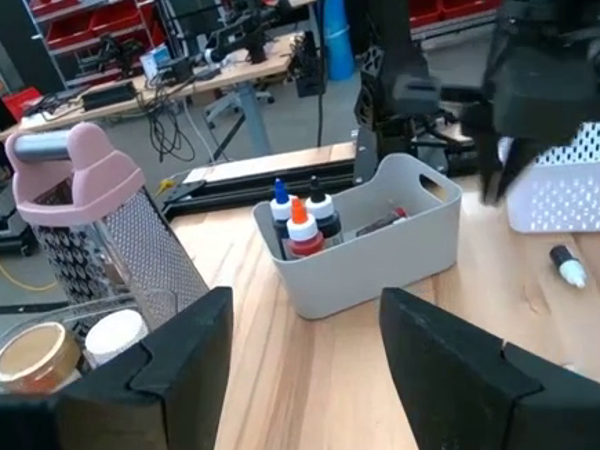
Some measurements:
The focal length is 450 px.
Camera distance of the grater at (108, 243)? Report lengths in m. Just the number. 0.36
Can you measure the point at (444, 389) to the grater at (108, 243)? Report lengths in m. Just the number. 0.34
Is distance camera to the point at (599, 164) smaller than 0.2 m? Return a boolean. false
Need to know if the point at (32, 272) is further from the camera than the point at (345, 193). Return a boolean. true
